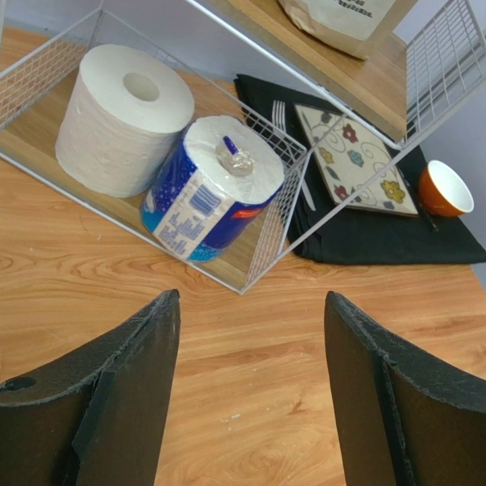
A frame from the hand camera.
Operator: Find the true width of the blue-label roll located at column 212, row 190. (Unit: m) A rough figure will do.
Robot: 0.09 meters, roughly.
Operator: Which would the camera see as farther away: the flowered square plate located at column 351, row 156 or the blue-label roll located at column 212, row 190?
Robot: The flowered square plate is farther.
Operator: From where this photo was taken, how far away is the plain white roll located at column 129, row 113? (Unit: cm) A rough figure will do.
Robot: 38 centimeters.
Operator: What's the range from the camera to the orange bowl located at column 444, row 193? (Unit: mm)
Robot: The orange bowl located at column 444, row 193 sits about 803 millimeters away.
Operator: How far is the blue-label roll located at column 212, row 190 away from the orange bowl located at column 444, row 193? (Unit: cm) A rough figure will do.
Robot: roughly 57 centimeters
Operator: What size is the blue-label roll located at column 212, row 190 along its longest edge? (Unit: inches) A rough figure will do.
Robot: About 6 inches.
